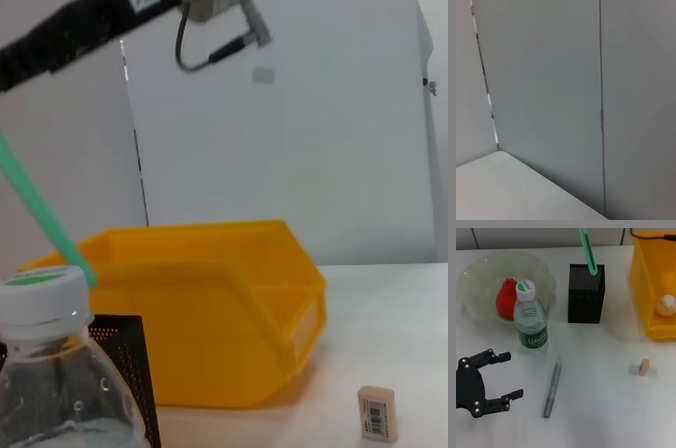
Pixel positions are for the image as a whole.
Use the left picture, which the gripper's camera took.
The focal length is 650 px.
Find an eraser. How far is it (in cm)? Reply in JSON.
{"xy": [377, 412], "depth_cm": 42.8}
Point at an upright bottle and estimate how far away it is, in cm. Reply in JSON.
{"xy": [44, 362], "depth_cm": 22.7}
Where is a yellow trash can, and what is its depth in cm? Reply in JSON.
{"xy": [230, 310], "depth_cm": 46.8}
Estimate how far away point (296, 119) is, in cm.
86.2
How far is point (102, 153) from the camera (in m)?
0.842
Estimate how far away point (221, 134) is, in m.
0.893
